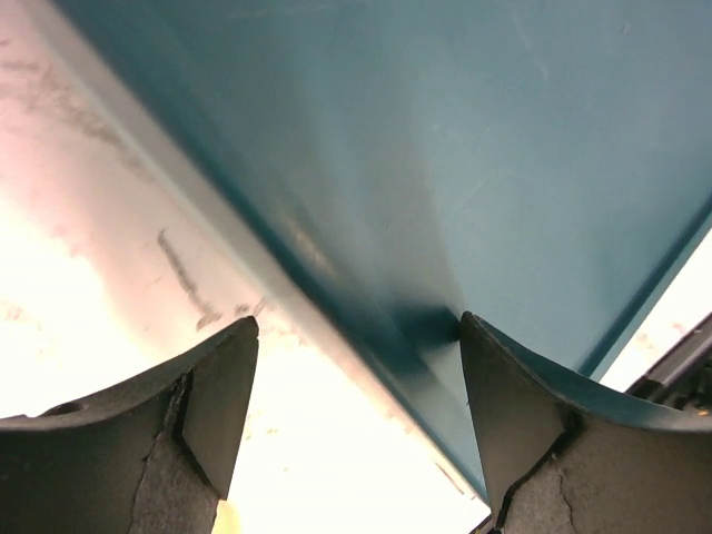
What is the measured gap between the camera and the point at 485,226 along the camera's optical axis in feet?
0.497

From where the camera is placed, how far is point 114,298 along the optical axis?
0.240 meters

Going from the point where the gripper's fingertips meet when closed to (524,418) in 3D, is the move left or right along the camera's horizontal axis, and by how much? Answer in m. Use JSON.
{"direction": "right", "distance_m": 0.036}

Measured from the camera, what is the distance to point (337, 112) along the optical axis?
12.2 centimetres

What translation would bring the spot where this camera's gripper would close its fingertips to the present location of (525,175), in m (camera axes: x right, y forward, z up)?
(0.061, 0.007, 0.052)

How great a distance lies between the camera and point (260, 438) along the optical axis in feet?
0.970

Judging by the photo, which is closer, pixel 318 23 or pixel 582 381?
pixel 582 381

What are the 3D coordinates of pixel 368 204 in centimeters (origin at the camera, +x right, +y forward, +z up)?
(0.2, 13.0, 1.9)

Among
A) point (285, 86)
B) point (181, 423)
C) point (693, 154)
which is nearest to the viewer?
point (181, 423)

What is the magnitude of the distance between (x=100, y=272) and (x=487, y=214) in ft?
0.672

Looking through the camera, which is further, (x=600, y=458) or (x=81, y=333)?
(x=81, y=333)

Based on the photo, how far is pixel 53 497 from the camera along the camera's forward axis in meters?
0.056

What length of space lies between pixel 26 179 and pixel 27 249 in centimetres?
3.5

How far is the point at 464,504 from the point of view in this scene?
40.4cm

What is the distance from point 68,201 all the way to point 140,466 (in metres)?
0.203

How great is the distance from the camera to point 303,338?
29.9cm

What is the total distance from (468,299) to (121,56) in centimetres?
12.3

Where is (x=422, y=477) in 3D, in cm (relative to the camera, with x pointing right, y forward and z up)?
(5.2, 37.3, -18.0)

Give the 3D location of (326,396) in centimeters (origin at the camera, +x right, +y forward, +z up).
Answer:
(-2.6, 31.5, -9.2)

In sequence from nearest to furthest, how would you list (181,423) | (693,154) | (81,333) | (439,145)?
(181,423), (439,145), (693,154), (81,333)

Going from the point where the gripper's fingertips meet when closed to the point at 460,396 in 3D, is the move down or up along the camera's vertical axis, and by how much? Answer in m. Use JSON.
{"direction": "down", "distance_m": 0.027}

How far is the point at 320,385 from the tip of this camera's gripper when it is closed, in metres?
0.176

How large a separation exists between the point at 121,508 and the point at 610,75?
0.668 ft

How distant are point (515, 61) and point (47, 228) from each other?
23.1 cm

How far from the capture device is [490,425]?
0.377ft

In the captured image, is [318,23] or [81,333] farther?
[81,333]

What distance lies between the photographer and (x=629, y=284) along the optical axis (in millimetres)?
197
